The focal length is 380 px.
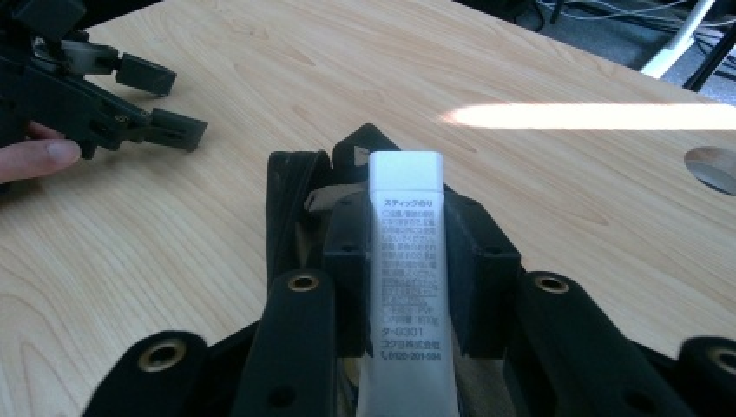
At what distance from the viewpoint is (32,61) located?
208mm

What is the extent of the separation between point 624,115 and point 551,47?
0.107 metres

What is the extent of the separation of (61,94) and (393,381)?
9.50 inches

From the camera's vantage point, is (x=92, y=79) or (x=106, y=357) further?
(x=92, y=79)

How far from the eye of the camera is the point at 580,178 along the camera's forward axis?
0.866 feet

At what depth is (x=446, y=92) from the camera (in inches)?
12.84

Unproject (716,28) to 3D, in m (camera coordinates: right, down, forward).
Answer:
(1.340, -0.689, 1.447)

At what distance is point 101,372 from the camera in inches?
7.42

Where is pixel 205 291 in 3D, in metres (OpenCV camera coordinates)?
(-0.092, 0.047, 0.215)

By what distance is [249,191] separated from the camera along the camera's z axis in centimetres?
26.0

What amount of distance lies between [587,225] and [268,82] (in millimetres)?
279

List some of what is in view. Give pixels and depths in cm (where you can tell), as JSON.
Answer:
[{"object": "black pouch", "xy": [290, 200]}, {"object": "white glue stick", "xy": [405, 174], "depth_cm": 10.8}]

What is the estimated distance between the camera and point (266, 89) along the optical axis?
0.332 meters

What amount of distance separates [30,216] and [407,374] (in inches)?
11.31

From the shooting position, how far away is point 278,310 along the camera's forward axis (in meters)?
0.065

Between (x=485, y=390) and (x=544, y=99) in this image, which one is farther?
(x=544, y=99)

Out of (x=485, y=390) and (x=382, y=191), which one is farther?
(x=485, y=390)

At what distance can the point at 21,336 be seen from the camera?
0.658 ft
